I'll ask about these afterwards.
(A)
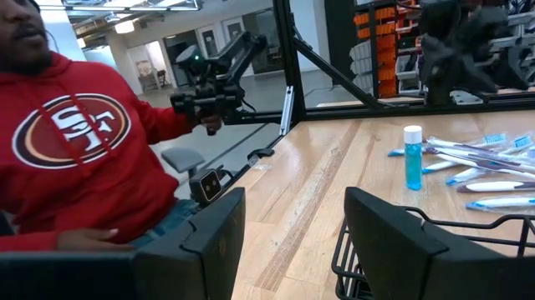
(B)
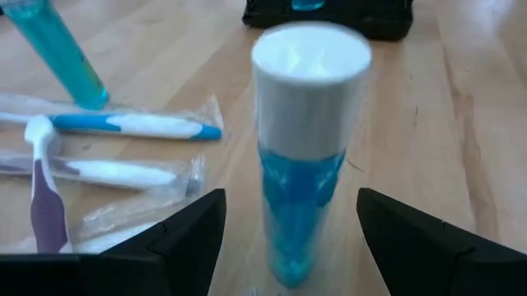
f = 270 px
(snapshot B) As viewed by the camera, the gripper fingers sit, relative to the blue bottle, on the right.
